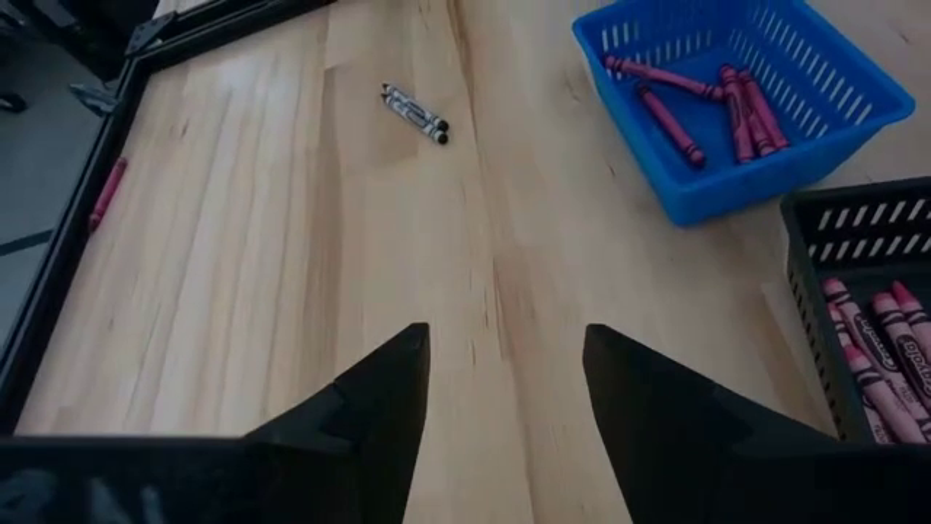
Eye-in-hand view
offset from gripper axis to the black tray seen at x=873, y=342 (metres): right by 0.174; down by 0.050
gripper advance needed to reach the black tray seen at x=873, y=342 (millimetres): 92
